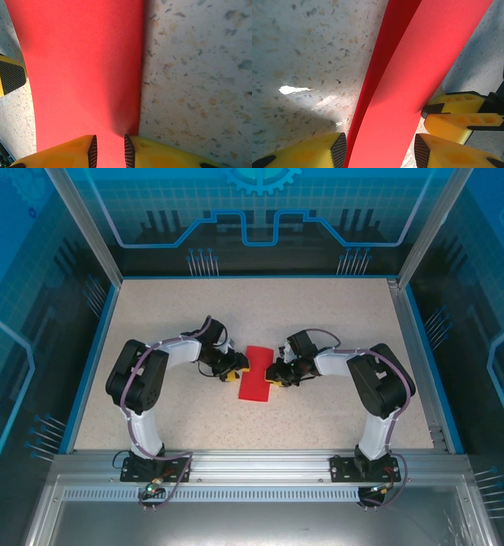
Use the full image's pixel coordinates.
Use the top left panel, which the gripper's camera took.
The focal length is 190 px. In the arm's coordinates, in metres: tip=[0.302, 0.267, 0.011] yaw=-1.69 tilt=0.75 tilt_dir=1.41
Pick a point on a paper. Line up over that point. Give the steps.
Paper: at (79, 44)
Spot straight below the gripper: (117, 139)
Gap right in the image ≈ -0.021 m
Gap up in the image ≈ 0.047 m
Image right, in the arm's axes = (cos(yaw), sin(yaw)) = (cos(-1.69), sin(-1.69)) = (-0.119, -0.993)
Image up, in the arm's axes = (-sin(yaw), cos(yaw)) = (0.993, -0.119)
Move = gap right × image right + gap up × image up = -0.021 × (-0.119, -0.993) + 0.047 × (0.993, -0.119) = (0.049, 0.015) m
Goal = tip + move = (0.302, 0.267) + (0.049, 0.015) = (0.351, 0.282) m
Distance to move = √(0.049² + 0.015²) = 0.051 m
Lined up before the move (within 0.02 m)? 0.051 ≥ 0.02, so no
